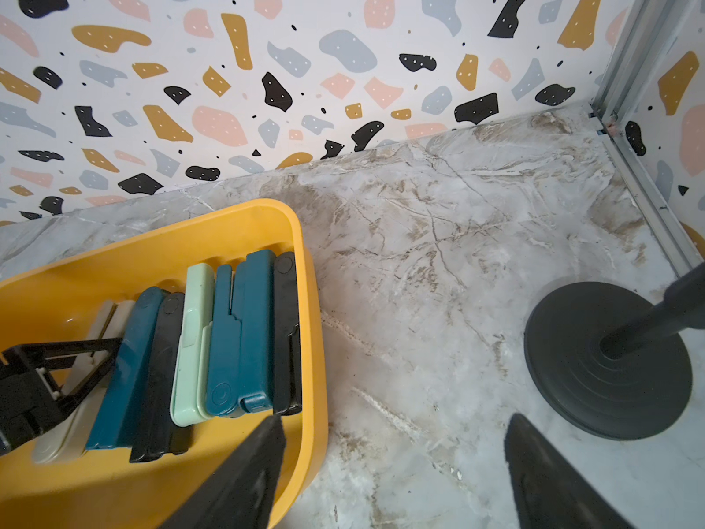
1. Say the move that gets the fingers lined up with the yellow box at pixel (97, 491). (Unit: inches) Digits only. Count right and up as positive.
(-10, -8)
2. How much farther forward along the tool axis is the yellow box than the fingertips, in inches? Digits only.
3
